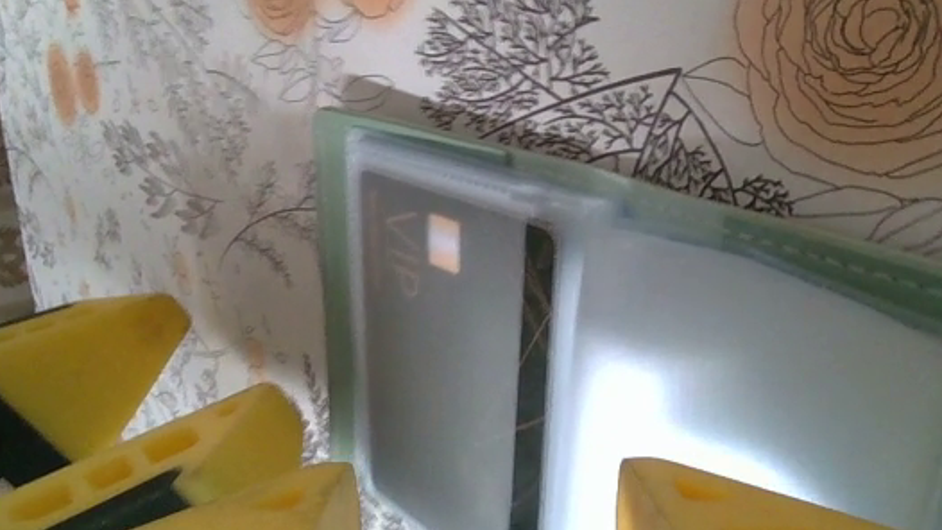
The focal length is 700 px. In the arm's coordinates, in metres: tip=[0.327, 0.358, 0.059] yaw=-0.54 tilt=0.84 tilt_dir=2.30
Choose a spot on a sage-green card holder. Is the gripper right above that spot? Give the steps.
Sage-green card holder: pixel (543, 319)
Where the gripper would land: (615, 418)
Error right in the picture ≈ -0.014 m
Error up in the picture ≈ 0.014 m
Picture right, in the arm's axes = (cos(yaw), sin(yaw)) = (cos(-0.54), sin(-0.54)) = (0.858, -0.514)
Picture up, in the arm's axes = (-sin(yaw), cos(yaw)) = (0.514, 0.858)
Move = error right * picture right + error up * picture up = -0.014 * (0.858, -0.514) + 0.014 * (0.514, 0.858) = (-0.005, 0.019) m
Goal = tip + move = (0.327, 0.358) + (-0.005, 0.019) = (0.322, 0.377) m
Distance to move = sqrt((-0.005)^2 + 0.019^2) = 0.01965 m
Lined up (within 0.02 m)? 0.01965 < 0.02, so yes
